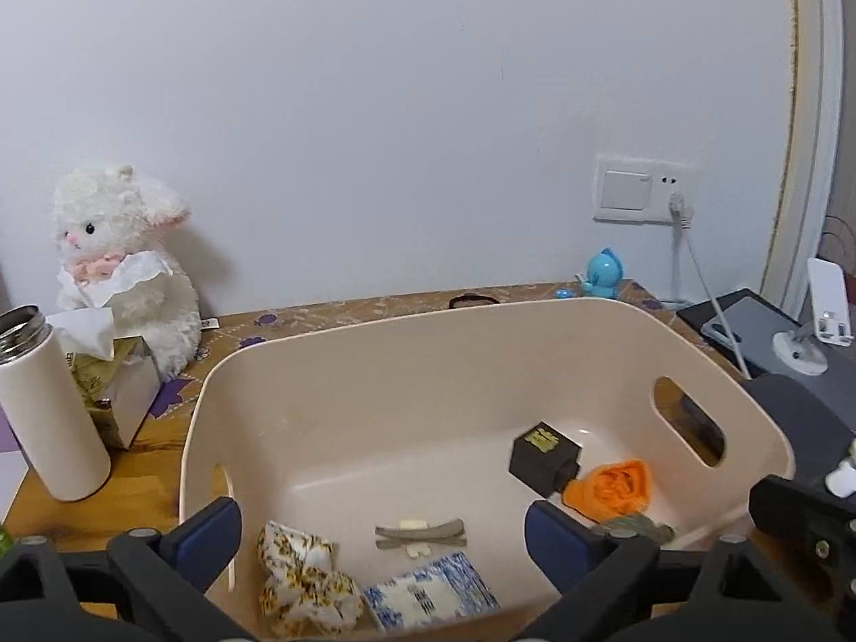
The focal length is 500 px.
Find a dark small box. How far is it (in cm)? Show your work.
Location: (543, 454)
Edge pixels: (526, 484), (562, 434)
Apparent size = sqrt((562 - 526)**2 + (484 - 434)**2) = 62 px
Physical size ~ 4.4 cm
Distance = focal length * physical size / apparent size = 500 * 4.4 / 62 = 35.5 cm
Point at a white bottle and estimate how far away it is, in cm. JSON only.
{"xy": [26, 366], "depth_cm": 28.3}
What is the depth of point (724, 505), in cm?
24.9
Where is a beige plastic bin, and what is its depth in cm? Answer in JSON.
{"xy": [341, 433], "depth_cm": 35.1}
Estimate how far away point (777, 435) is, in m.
0.21
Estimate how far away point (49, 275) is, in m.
0.53
